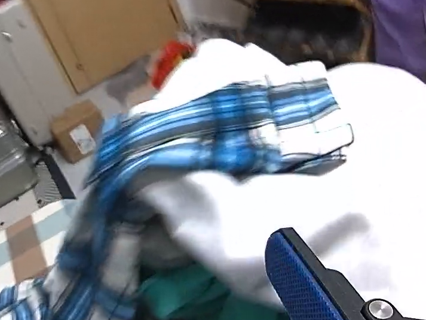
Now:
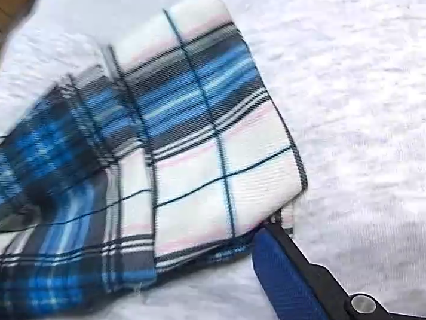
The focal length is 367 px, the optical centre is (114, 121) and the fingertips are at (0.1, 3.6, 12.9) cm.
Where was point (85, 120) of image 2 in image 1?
[248, 99]
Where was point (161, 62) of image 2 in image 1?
[291, 87]
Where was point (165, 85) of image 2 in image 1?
[290, 98]
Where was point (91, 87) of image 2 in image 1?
[254, 87]
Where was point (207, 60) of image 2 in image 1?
[313, 92]
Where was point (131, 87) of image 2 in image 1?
[273, 94]
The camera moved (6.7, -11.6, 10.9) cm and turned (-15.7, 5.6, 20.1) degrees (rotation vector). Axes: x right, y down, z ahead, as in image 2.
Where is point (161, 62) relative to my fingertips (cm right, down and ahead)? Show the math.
Match in image 1: (291, 87)
Lens distortion: too large to triangulate
Depth by eye ≈ 14.0 cm
Right of the camera = (x - centre x) · depth / focal length = (161 - 114) · 14.0 / 367 = 1.8 cm
Down from the camera = (y - centre y) · depth / focal length = (62 - 121) · 14.0 / 367 = -2.3 cm
From the fingertips = (right, down, depth) - fingertips = (1.8, -2.3, 14.0) - (0.1, 3.6, 12.9) = (1.7, -5.9, 1.1) cm
Would closing now pinch that exact spot? no
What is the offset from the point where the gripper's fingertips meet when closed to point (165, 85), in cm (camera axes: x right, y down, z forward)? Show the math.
Match in image 1: (290, 98)
Lens distortion: too large to triangulate
Depth by eye ≈ 13.7 cm
Right of the camera = (x - centre x) · depth / focal length = (165 - 114) · 13.7 / 367 = 1.9 cm
Down from the camera = (y - centre y) · depth / focal length = (85 - 121) · 13.7 / 367 = -1.3 cm
From the fingertips = (right, down, depth) - fingertips = (1.9, -1.3, 13.7) - (0.1, 3.6, 12.9) = (1.8, -4.9, 0.8) cm
Would closing now pinch that exact spot? no
